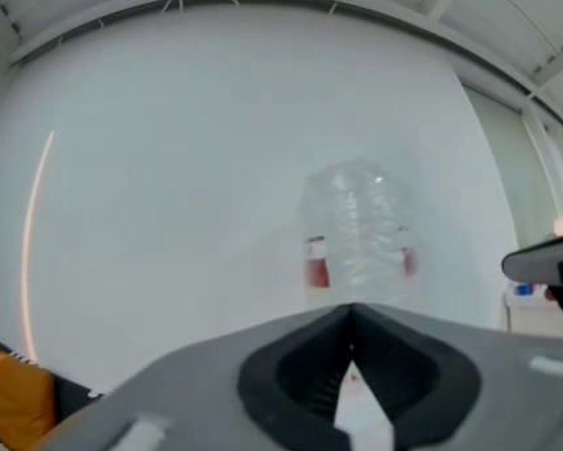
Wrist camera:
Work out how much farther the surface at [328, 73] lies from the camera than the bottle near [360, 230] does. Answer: 44.7 cm.
